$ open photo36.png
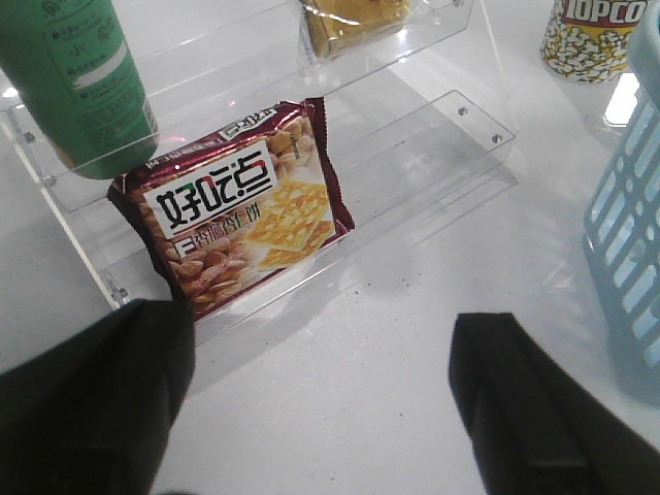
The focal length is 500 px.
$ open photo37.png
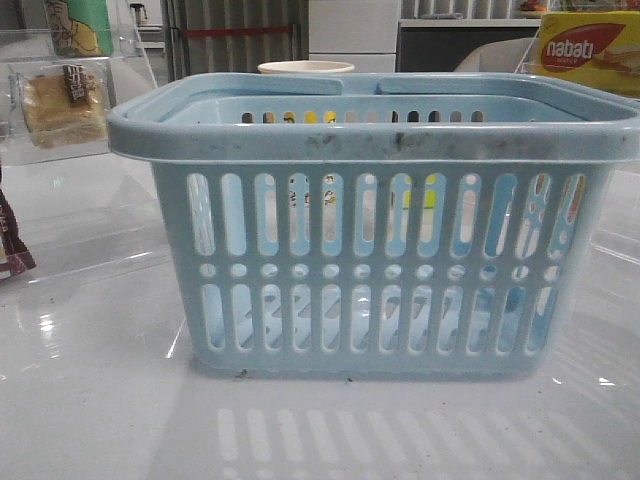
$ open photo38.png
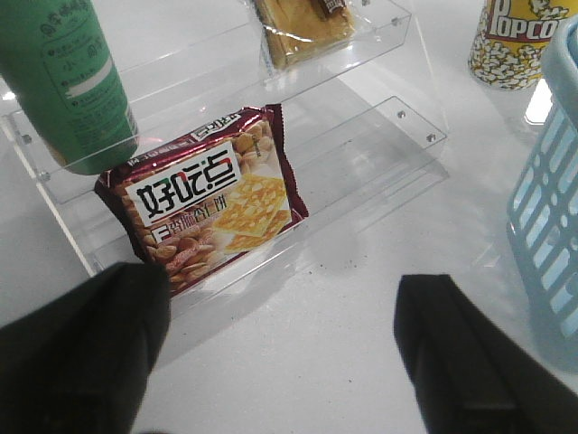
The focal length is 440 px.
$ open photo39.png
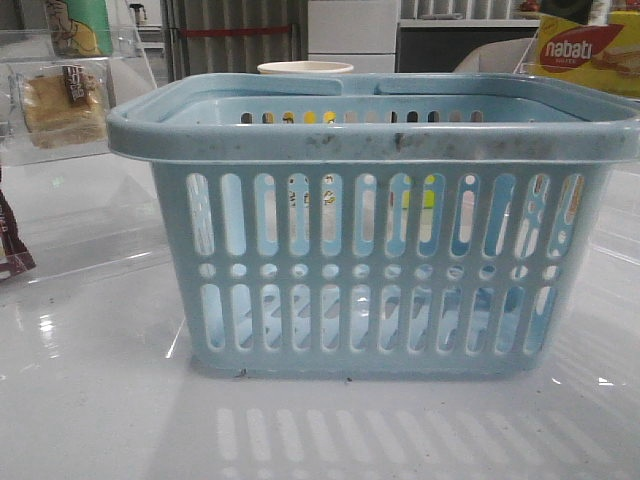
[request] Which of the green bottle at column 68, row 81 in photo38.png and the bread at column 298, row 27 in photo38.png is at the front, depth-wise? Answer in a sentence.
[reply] It's the green bottle.
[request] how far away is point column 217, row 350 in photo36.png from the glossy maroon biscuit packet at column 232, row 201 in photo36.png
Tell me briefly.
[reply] About 11.7 centimetres apart.
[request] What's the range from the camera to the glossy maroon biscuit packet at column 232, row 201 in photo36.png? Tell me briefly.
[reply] Somewhere near 32.4 centimetres.
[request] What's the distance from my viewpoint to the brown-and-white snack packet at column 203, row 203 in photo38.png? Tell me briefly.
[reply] Somewhere near 33.1 centimetres.
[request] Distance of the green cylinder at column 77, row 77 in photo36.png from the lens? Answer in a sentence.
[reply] I'd estimate 26.8 centimetres.
